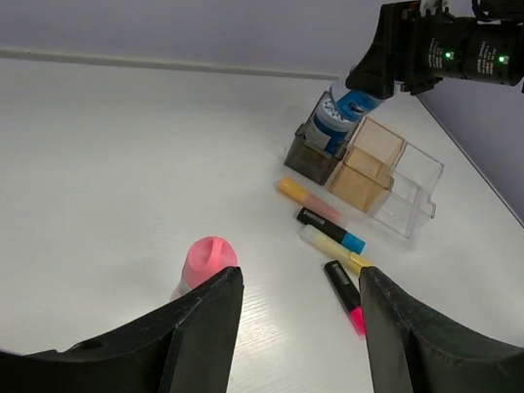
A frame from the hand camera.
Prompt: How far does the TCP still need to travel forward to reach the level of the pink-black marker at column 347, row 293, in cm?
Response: 16.5 centimetres

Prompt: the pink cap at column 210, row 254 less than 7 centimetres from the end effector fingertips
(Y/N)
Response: N

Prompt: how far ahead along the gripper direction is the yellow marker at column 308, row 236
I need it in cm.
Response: 24.6 centimetres

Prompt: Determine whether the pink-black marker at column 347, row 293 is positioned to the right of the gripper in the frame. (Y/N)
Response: Y

